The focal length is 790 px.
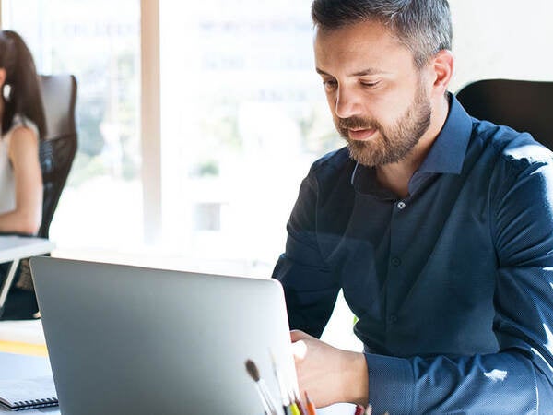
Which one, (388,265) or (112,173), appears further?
(112,173)

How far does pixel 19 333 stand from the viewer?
2913 millimetres

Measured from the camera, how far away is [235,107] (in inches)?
106

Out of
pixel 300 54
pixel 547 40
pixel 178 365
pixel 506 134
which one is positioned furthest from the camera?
pixel 300 54

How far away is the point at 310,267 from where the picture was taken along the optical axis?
1508mm

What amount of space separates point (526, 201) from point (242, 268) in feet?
5.37

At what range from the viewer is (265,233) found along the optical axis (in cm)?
270

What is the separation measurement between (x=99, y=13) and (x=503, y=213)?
203cm

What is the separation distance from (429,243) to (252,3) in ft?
4.96

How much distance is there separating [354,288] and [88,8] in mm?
1815

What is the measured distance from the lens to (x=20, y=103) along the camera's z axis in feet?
8.99

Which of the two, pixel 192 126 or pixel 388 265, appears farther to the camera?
pixel 192 126

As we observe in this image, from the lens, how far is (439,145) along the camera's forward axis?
1.34m

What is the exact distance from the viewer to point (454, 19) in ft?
6.75

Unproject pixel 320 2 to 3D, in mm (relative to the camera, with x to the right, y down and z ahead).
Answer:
(72, -337, 1299)

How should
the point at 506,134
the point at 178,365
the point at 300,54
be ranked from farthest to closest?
the point at 300,54, the point at 506,134, the point at 178,365

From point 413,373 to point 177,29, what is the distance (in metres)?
2.00

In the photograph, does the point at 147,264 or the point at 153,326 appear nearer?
the point at 153,326

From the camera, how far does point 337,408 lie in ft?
3.44

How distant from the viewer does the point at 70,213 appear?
2.93 metres

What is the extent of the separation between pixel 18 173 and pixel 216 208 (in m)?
0.71

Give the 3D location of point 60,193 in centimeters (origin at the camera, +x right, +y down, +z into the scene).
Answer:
(-75, -5, 274)

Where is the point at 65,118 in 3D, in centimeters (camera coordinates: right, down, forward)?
(-73, -31, 276)
